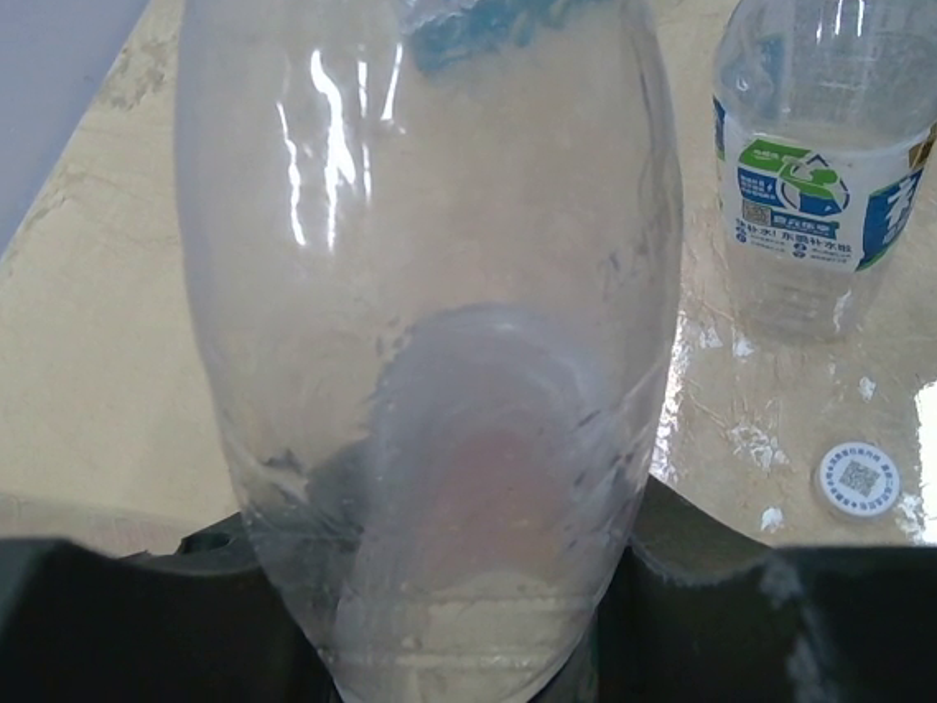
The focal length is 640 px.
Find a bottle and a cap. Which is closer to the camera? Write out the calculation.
Bottle: at (840, 65), depth ≈ 16.2 cm
Cap: at (858, 479), depth ≈ 24.8 cm
Compare the depths: 16.2 < 24.8
Closer: bottle
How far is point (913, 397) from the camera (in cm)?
26.7
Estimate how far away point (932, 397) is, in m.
0.264
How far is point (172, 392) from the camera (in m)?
0.396
